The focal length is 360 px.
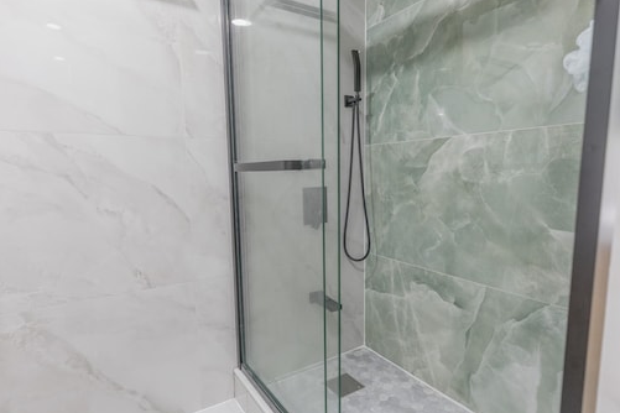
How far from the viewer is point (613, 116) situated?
0.40 metres

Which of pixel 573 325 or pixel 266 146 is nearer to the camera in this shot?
pixel 573 325

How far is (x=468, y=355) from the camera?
1.43 metres

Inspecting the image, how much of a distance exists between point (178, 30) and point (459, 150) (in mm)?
1191

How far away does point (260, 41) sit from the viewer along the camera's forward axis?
131 centimetres

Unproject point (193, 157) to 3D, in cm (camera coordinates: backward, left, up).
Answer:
(-145, 46, 19)

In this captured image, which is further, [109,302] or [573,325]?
[109,302]

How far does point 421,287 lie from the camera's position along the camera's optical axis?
1628 mm

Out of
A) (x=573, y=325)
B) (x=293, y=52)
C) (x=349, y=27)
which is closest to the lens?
(x=573, y=325)

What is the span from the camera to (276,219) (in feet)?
4.30

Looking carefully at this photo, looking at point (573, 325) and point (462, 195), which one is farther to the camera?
point (462, 195)

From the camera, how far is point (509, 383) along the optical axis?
1292mm

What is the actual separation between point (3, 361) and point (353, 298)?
144cm

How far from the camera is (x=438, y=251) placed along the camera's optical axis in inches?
60.5

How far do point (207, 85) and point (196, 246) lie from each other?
0.65m

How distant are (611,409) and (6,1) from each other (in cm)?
170

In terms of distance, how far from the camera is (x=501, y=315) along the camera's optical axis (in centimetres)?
131

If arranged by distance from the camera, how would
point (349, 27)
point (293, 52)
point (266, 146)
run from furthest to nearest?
point (349, 27)
point (266, 146)
point (293, 52)

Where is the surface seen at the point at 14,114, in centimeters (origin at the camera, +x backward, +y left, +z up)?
(-116, 92, 28)

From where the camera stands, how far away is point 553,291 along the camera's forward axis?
1152 millimetres

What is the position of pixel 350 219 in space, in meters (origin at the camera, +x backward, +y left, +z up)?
(-1.89, -0.22, -0.07)

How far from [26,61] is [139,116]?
337 millimetres

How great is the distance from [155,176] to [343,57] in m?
1.07
